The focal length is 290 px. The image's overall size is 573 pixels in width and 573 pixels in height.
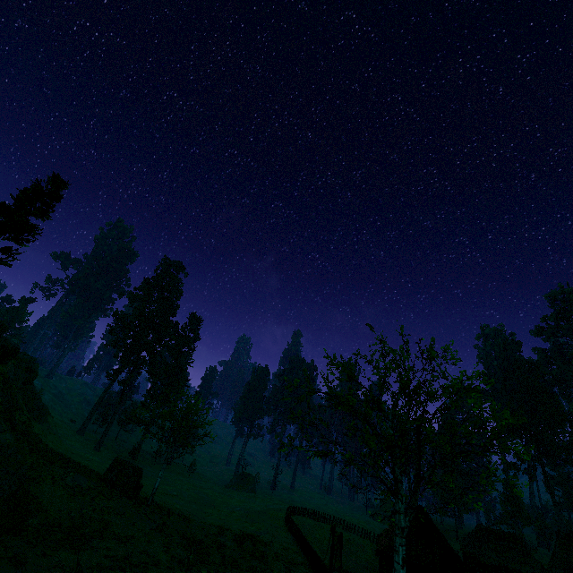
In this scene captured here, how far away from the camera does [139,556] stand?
17984 mm

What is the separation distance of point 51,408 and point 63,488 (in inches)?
2496

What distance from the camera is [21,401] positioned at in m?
29.2

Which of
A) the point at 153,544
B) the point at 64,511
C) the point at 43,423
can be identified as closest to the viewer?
the point at 64,511

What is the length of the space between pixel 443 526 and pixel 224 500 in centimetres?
5296

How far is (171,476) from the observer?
178ft

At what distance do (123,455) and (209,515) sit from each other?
31841 mm

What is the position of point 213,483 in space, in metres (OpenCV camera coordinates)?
(-16.55, 44.59, 65.00)

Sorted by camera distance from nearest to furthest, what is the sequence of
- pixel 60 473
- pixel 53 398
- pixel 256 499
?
1. pixel 60 473
2. pixel 256 499
3. pixel 53 398

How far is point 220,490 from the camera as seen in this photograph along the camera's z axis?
193 ft

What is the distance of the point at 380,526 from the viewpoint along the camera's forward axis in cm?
6166

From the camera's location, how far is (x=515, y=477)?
1681 cm

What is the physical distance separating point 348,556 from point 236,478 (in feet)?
107

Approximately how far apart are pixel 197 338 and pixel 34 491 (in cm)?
5302

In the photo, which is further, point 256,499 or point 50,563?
point 256,499

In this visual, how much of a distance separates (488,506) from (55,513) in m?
89.9

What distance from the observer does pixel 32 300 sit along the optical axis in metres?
77.9

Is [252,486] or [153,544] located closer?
[153,544]

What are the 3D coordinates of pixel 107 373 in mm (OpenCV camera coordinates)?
(-30256, 14787, 48531)

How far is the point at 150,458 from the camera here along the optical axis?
6341cm

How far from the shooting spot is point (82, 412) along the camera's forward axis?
79.8 m

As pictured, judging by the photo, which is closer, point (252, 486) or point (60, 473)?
point (60, 473)

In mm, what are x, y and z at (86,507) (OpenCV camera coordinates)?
(-14231, 15695, 20375)
